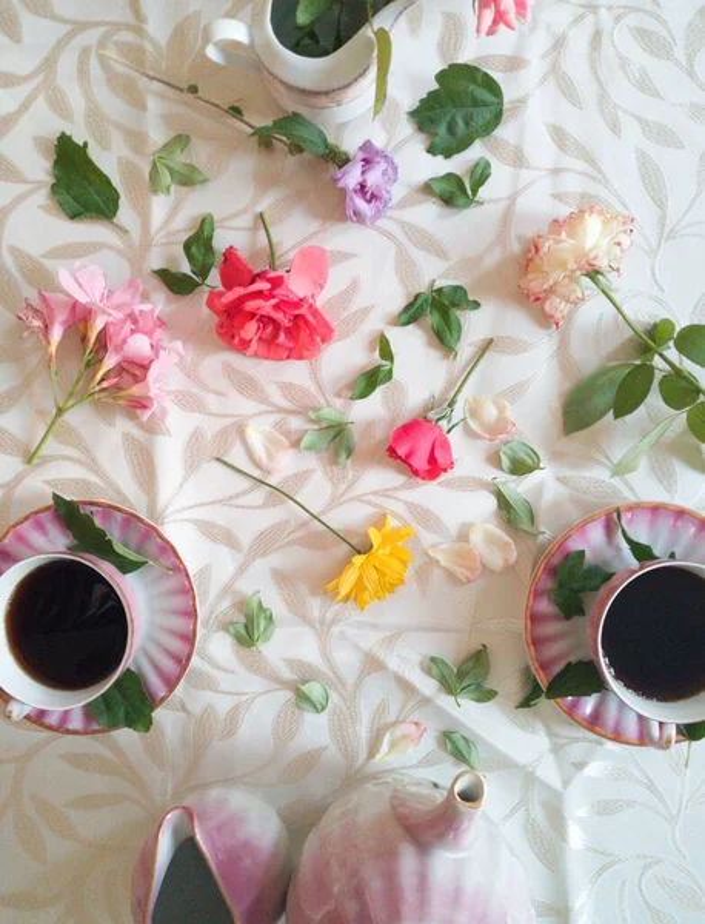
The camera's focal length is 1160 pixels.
Operator: For this photo, is the yellow flower near (376, 567) or the teapot spout closer to the camera?
Robot: the teapot spout
Operator: the depth at the green leaf sprig near (97, 538) (metres)?
Robot: approximately 0.718m
Operator: What's the length of the vector from the teapot spout near (444, 815) to the pink ceramic teapot near (410, 860) (metres)?
Robot: approximately 0.039m
Operator: What is the range offset of the flower stem near (291, 499) behind the pink ceramic teapot near (410, 860) (metres)?
Robot: approximately 0.129m
Operator: What's the range from the camera to pixel (448, 224) (metres)?
Robot: approximately 0.773m
Operator: depth of pixel (462, 715)
(Unit: metres)
Robot: approximately 0.771m
Operator: What's the distance to pixel (374, 378) from the camera position (metres)?
Robot: approximately 0.767m
Operator: Compute the depth of pixel (70, 730) in camera coordinates. (Unit: metres)
Robot: approximately 0.755m
